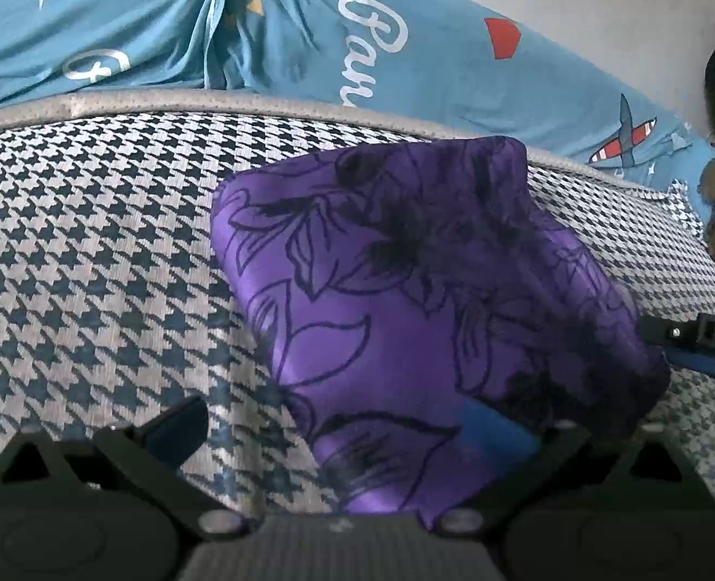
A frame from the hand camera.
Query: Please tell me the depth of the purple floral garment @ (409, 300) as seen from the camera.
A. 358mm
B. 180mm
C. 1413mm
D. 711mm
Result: B.
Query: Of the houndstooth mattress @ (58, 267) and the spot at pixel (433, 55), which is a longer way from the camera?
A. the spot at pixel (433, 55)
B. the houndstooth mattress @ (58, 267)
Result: A.
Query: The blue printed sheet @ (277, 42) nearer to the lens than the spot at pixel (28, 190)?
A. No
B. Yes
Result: A.
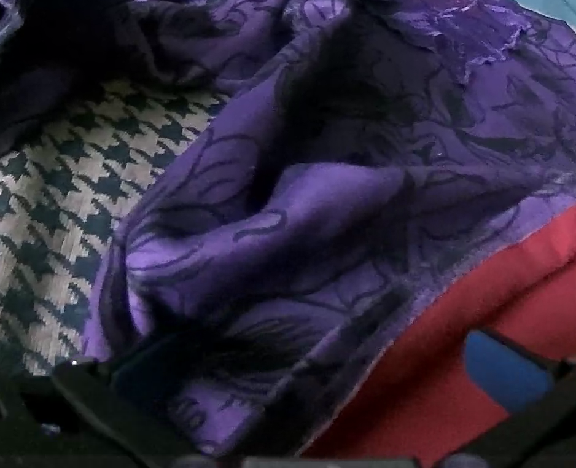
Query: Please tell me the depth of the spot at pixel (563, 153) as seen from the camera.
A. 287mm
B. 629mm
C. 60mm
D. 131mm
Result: A.
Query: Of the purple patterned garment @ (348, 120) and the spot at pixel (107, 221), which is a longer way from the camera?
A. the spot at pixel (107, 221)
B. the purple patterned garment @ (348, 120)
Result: B.
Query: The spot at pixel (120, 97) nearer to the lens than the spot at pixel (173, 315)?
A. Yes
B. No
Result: B.
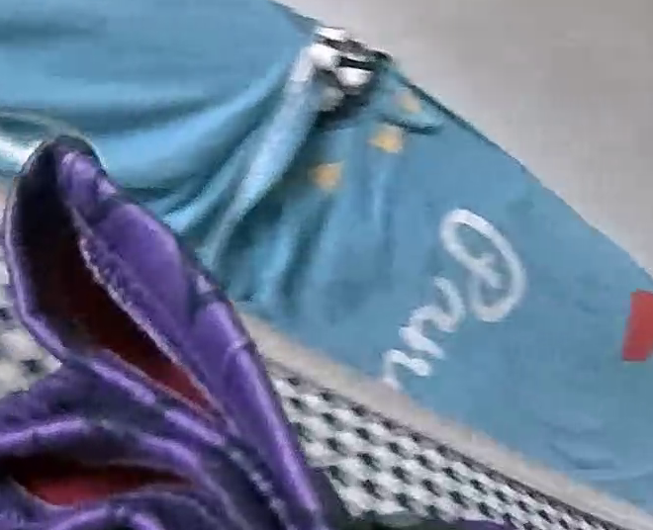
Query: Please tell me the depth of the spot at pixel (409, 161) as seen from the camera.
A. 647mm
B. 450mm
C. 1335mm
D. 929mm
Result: B.
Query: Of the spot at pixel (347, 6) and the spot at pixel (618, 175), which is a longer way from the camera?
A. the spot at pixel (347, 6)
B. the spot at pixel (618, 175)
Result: B.
